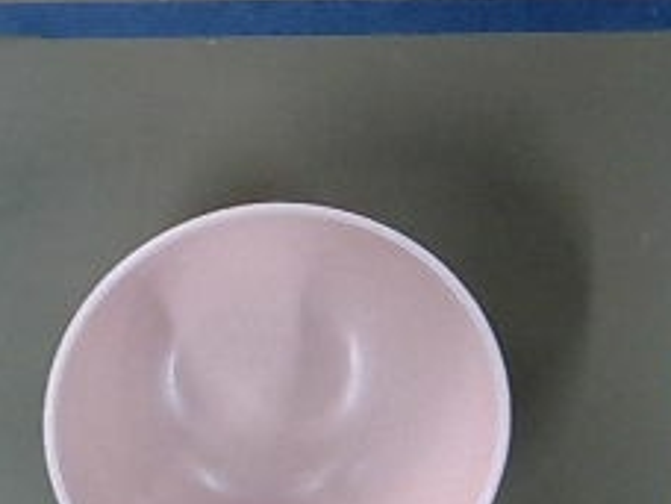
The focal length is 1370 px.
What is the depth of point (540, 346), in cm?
39.8
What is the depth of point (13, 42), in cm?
37.8
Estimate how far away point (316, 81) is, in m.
0.378
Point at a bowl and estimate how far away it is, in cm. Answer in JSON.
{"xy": [275, 399], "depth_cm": 39.9}
